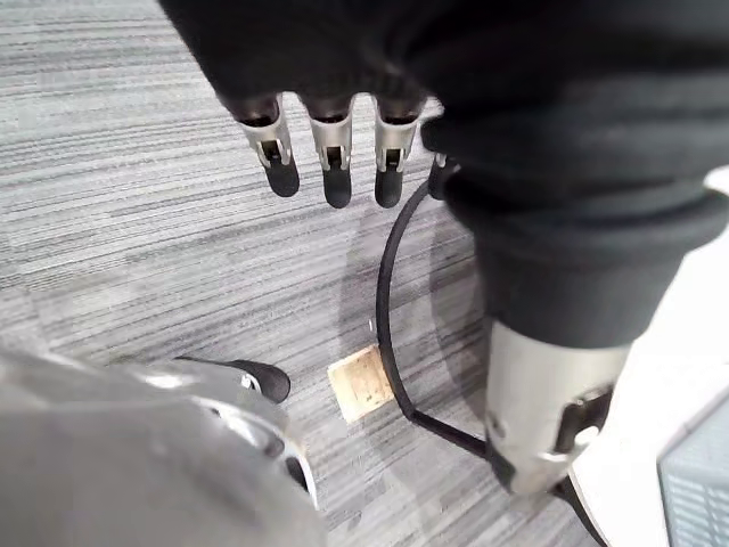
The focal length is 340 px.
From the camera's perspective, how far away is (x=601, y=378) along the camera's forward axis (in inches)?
2.76

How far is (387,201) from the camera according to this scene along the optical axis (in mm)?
194

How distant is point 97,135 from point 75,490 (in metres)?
0.561

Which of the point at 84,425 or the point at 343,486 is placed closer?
the point at 84,425

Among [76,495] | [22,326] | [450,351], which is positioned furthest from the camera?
[450,351]

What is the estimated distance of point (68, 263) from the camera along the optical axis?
47.0 centimetres

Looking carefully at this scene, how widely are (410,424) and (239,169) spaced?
0.561m

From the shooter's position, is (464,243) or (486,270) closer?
(486,270)

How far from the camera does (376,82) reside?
2.97 inches

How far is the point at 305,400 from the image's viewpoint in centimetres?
59.8

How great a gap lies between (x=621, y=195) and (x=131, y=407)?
0.583 feet

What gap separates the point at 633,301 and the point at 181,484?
146 mm

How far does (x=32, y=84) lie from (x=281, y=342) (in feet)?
1.614

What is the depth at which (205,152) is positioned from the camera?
1.775 ft

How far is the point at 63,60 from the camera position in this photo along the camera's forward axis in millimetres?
468

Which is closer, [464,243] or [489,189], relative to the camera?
[489,189]

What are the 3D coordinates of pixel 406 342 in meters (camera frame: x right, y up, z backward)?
(0.065, -0.118, -0.696)

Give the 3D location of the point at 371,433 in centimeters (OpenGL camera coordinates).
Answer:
(-0.4, -27.9, -64.4)

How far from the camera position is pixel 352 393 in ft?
2.082

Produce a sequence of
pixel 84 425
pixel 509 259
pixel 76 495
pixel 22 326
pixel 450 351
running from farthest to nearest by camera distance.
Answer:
pixel 450 351 > pixel 22 326 > pixel 84 425 > pixel 76 495 > pixel 509 259

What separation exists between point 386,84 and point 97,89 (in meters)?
0.613

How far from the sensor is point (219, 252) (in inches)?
21.55

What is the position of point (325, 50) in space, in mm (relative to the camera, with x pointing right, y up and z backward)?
(-10, 46, -68)
